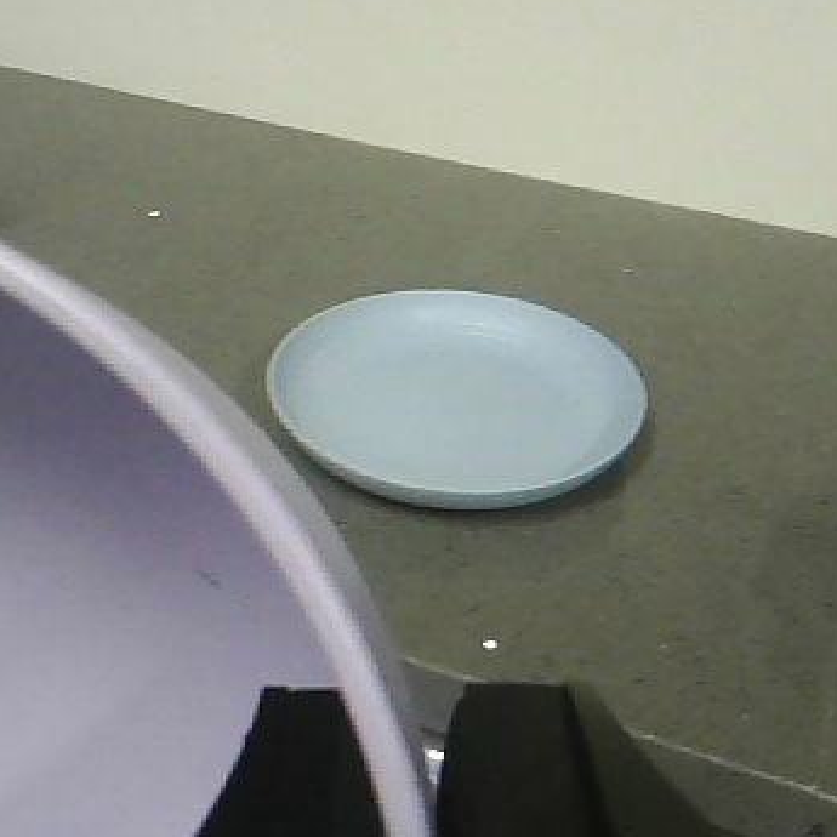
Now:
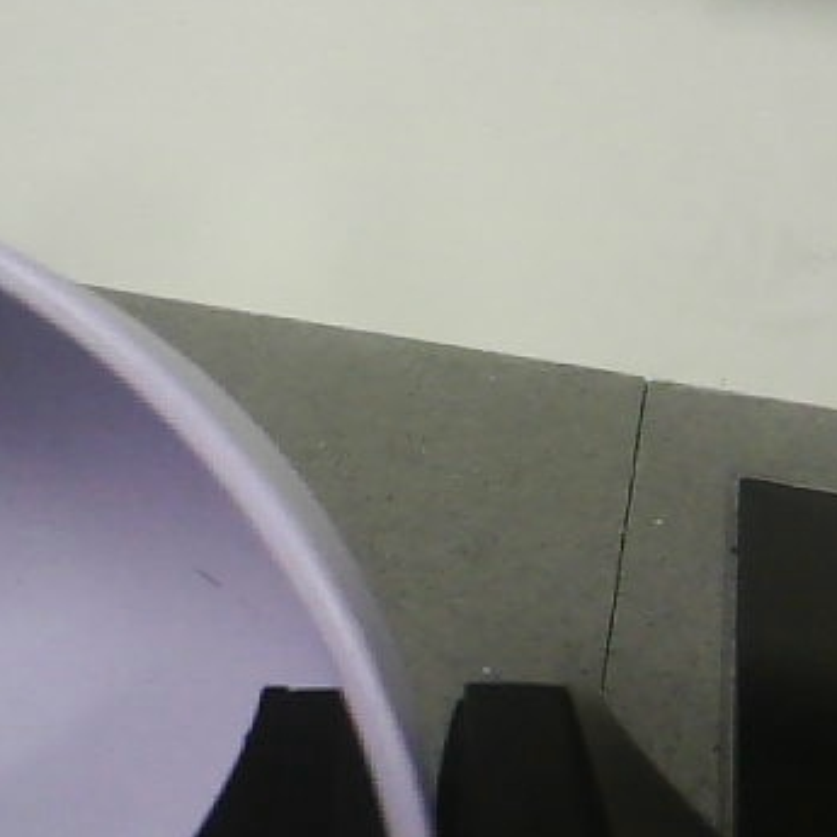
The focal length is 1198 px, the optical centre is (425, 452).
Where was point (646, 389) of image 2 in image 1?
out of view
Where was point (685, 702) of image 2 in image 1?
out of view
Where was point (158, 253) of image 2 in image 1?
[501, 136]
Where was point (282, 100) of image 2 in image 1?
[622, 11]
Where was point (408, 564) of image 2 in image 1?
[714, 351]
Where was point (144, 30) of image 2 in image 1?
out of view
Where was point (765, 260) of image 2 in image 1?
out of view
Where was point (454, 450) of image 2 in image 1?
[743, 285]
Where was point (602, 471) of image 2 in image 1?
out of view
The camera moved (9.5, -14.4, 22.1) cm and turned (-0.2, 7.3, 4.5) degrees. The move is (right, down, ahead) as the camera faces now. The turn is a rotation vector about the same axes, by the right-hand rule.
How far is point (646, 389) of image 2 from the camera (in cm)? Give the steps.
Same point in image 1: out of view, so can't triangulate
Depth by eye: about 79.6 cm
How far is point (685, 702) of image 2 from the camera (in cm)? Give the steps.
Same point in image 1: out of view, so can't triangulate
Depth by eye: about 55.9 cm
